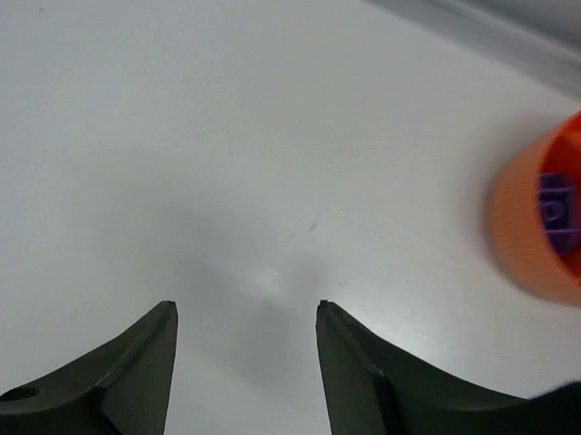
Input: Still short of the purple brick at x=556, y=214 after the jaws advance 7 centimetres straight ahead?
Output: Yep
Input: hmm, the purple brick at x=556, y=214... left of my hand or right?
Output: Right
